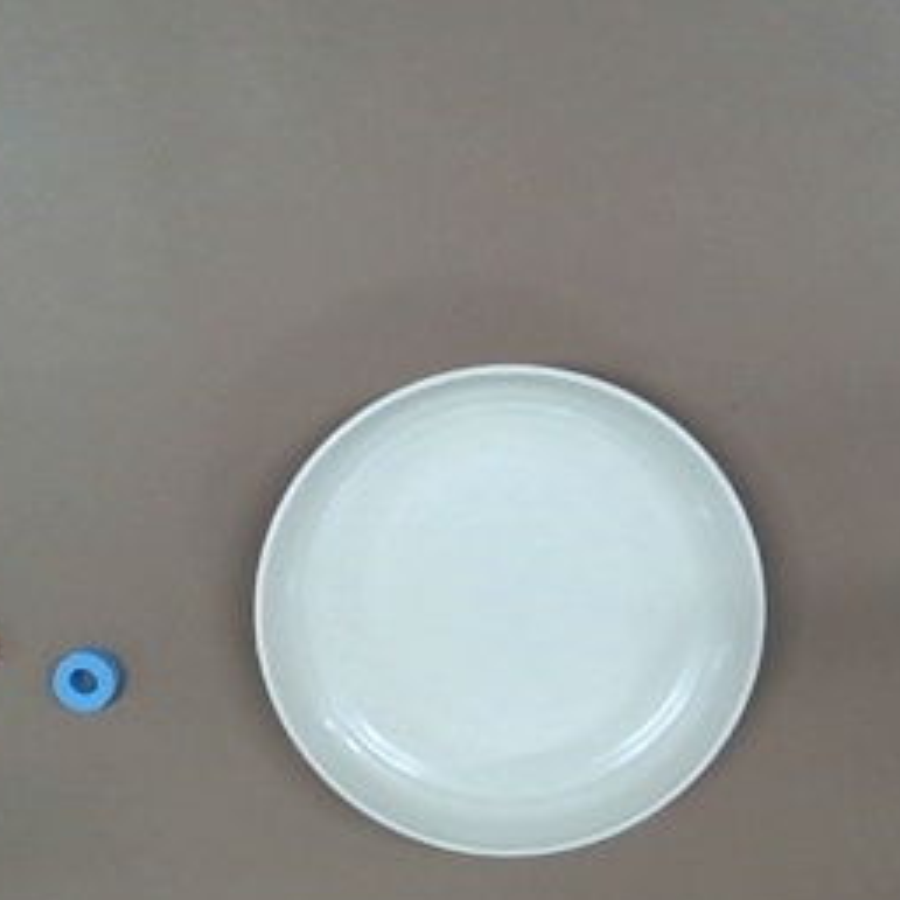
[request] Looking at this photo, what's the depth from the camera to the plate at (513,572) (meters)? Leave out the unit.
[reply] 0.544
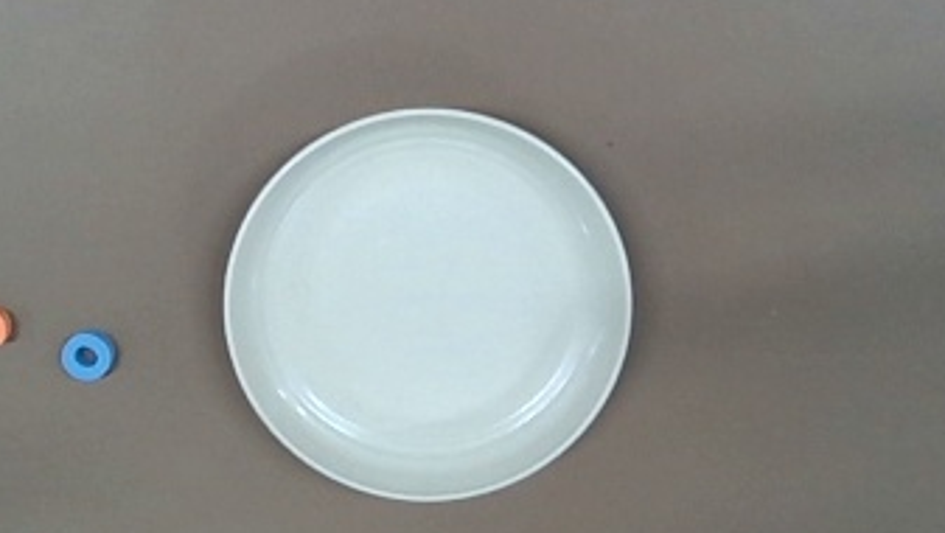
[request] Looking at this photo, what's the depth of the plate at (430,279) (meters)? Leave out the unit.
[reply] 0.546
